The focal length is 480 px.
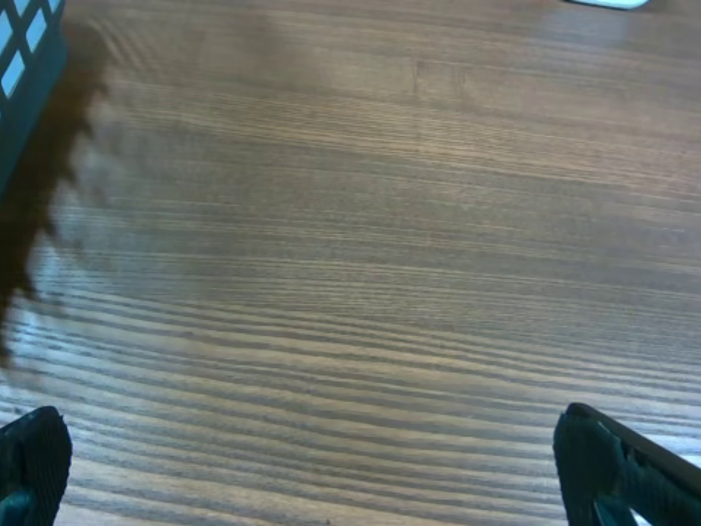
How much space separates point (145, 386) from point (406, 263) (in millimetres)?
157

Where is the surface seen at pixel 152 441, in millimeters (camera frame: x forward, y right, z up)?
(214, -93, -84)

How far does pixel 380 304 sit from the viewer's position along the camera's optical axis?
267mm

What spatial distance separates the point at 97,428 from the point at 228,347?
0.071 meters

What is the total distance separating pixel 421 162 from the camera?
1.056 feet

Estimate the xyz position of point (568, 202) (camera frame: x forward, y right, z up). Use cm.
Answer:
(32.6, 14.5, 4.0)

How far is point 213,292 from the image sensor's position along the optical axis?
25.4 centimetres

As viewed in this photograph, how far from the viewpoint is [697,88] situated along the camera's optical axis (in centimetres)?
40.9

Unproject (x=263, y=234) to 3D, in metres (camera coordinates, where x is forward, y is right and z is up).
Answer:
(0.276, -0.051, 0.017)

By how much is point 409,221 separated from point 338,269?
58mm

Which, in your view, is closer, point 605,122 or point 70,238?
point 70,238

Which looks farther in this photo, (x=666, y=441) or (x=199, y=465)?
(x=666, y=441)

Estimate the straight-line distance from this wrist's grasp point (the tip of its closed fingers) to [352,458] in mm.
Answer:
145

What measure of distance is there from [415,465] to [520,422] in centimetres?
6.1

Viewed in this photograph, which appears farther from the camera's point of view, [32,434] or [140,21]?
[140,21]

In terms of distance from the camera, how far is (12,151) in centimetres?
25.1

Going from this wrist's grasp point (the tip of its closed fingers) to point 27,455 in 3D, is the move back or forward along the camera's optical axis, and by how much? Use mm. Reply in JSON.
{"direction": "back", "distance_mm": 18}

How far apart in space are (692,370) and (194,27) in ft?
1.311

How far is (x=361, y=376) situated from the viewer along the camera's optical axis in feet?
0.807

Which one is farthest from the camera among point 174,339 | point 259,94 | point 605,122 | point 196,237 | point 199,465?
point 605,122

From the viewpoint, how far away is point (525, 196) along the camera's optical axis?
32.3cm

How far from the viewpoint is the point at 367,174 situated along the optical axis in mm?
310

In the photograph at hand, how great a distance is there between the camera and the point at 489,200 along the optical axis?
0.316 metres

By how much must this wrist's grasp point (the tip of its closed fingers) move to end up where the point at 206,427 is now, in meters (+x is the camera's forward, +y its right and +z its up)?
(0.127, -0.061, -0.045)

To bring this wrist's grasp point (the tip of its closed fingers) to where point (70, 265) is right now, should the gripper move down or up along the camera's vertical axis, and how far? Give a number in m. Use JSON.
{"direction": "up", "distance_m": 0.033}

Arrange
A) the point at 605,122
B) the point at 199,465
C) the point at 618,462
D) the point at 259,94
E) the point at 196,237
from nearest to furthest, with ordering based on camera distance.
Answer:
the point at 618,462 → the point at 199,465 → the point at 196,237 → the point at 259,94 → the point at 605,122

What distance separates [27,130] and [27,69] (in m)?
0.036
